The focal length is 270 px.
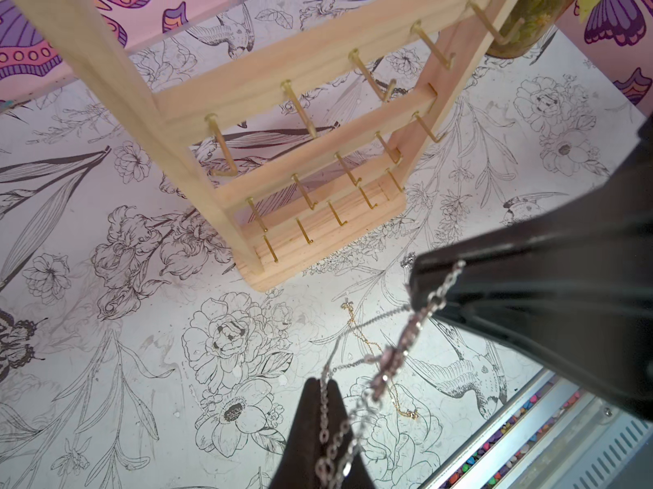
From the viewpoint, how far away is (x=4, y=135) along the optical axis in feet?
1.267

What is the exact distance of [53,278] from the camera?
0.349 meters

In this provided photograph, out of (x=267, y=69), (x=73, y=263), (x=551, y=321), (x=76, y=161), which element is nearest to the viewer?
(x=551, y=321)

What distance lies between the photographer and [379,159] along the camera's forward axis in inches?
12.37

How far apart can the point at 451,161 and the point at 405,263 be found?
17.2 cm

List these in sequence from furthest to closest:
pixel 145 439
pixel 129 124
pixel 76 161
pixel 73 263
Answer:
1. pixel 76 161
2. pixel 73 263
3. pixel 145 439
4. pixel 129 124

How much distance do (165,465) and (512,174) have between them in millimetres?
594

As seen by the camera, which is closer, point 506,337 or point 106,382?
point 506,337

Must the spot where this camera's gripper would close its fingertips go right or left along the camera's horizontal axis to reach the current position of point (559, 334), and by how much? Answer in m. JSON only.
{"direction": "right", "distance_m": 0.063}

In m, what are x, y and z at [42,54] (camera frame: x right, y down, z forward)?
(-0.404, -0.253, 0.379)

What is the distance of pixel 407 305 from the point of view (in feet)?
1.209

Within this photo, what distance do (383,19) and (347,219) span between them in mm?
249

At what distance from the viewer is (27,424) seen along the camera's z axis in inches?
12.34

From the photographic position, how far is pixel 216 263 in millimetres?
369

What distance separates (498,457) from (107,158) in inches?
25.04

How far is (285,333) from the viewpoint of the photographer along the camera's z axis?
1.169 feet

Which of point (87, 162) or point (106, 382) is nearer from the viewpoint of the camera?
point (106, 382)

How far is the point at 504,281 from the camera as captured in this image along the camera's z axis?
7.4 cm

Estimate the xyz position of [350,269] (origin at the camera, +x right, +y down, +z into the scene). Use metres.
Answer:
(0.033, 0.032, 0.379)

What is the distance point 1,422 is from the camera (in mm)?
312

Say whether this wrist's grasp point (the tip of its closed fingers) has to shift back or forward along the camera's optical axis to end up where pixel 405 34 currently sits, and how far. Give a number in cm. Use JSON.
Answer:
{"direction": "forward", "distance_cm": 5.3}

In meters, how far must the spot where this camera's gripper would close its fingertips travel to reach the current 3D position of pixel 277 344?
0.273

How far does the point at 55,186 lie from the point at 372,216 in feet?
1.452

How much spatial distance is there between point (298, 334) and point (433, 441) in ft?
0.666

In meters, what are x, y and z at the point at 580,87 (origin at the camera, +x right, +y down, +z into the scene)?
(0.437, -0.254, 0.475)

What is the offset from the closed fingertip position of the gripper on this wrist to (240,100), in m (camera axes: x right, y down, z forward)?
(-0.039, -0.113, 0.033)

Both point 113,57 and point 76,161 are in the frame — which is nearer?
point 113,57
